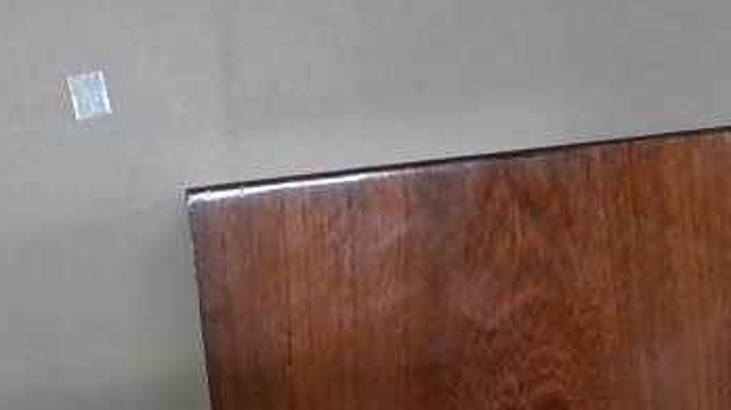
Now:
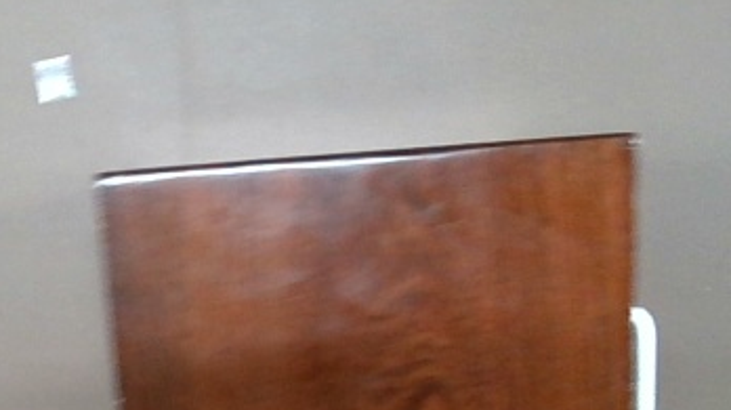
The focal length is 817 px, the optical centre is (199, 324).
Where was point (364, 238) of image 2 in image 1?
[478, 248]
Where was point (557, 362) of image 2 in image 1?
[684, 371]
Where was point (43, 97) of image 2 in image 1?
[78, 115]
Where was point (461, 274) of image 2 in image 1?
[580, 281]
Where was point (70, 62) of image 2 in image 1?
[106, 76]
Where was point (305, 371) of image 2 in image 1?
[418, 393]
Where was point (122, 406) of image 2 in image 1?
out of view
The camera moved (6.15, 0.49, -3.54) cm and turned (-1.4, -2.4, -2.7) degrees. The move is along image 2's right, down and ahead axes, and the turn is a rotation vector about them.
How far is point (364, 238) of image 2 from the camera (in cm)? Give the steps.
In image 1: (478, 248)
Lens distortion: small
Without the rotation = (478, 248) rotated by (1.4, 2.4, 2.7) degrees = (521, 241)
Disparity in x = 521 - 364 = 157 px
Pixels from centre = 521 - 199 = 322 px
Depth = (focal length * move right - pixels from centre * move ahead) / disparity = (817 * 6.15 - 322 * (-3.54)) / 157 = (5024.55 - (-1139.88)) / 157 = 6164.43 / 157 = 39.3 cm
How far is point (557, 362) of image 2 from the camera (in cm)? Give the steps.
In image 1: (684, 371)
Lens distortion: small
Without the rotation = (684, 371) rotated by (1.4, 2.4, 2.7) degrees = (728, 376)
Disparity in x = 728 - 557 = 171 px
Pixels from centre = 728 - 199 = 529 px
Depth = (focal length * move right - pixels from centre * move ahead) / disparity = (817 * 6.15 - 529 * (-3.54)) / 171 = (5024.55 - (-1872.66)) / 171 = 6897.21 / 171 = 40.3 cm
